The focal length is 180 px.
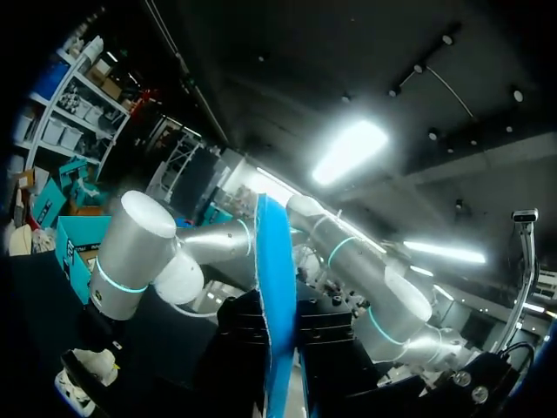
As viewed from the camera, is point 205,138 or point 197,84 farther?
point 205,138

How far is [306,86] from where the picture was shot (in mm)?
1824

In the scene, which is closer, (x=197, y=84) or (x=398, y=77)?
(x=398, y=77)

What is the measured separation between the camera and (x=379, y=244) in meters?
4.256

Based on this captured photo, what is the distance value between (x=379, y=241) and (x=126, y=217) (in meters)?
4.956

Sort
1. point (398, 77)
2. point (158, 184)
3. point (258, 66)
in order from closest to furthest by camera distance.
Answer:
point (398, 77), point (258, 66), point (158, 184)

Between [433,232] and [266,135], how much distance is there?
3.670 meters

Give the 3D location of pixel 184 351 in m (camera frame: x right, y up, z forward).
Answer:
(-0.326, -0.459, 0.420)

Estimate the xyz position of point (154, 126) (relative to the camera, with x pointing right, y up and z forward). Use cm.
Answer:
(-279.9, 190.2, 296.1)

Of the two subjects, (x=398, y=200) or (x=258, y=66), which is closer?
(x=258, y=66)

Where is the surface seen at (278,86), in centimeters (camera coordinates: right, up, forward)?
(-6.2, 170.4, 204.3)

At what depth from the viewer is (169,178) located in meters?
3.419

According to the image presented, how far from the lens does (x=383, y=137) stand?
1702 millimetres

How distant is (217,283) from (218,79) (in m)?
3.013

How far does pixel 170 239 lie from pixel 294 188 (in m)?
4.240

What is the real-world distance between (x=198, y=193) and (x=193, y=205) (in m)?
0.151

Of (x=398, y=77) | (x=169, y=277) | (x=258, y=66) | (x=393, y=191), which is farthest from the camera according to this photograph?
(x=393, y=191)

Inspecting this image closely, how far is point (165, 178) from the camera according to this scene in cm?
340.4

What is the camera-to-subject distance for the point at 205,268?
4.088 feet

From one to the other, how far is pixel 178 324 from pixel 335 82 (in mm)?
2305

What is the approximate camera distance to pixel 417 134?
56.07 inches

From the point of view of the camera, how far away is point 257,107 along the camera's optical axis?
2.633 m

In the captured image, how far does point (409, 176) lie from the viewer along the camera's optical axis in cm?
201.9
